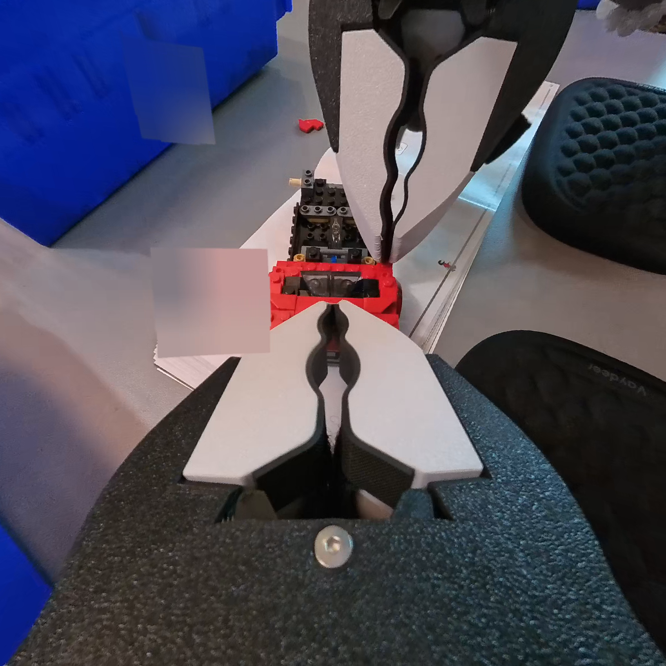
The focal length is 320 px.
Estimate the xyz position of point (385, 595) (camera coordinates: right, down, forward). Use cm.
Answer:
(0.7, 3.7, 4.5)

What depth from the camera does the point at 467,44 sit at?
0.356 ft

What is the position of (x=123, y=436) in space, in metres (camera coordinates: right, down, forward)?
(-0.102, 0.050, 0.155)

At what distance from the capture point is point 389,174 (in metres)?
0.136

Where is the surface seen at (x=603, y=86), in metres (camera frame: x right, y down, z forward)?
(0.213, -0.195, 0.244)

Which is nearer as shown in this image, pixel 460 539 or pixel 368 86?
pixel 460 539

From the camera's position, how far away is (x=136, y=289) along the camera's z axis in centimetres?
19.1

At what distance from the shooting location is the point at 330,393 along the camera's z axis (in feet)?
0.531

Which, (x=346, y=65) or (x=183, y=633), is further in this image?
(x=346, y=65)

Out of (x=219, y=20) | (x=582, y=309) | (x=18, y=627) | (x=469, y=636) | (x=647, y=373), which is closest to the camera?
(x=469, y=636)

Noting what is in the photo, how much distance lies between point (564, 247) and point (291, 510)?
0.222 metres

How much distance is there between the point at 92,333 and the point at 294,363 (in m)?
0.151

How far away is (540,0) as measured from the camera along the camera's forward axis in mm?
98

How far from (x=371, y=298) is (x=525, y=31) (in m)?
0.107

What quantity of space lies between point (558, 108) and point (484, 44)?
0.621 ft

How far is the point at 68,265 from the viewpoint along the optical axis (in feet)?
0.650

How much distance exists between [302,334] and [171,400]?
0.097 m

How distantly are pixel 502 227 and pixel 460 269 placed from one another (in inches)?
1.93

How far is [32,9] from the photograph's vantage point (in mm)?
141

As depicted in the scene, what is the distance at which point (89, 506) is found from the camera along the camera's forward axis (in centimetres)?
14.2

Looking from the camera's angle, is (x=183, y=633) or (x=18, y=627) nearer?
(x=183, y=633)

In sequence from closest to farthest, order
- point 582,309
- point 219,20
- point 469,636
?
1. point 469,636
2. point 582,309
3. point 219,20

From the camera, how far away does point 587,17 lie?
13.13 inches
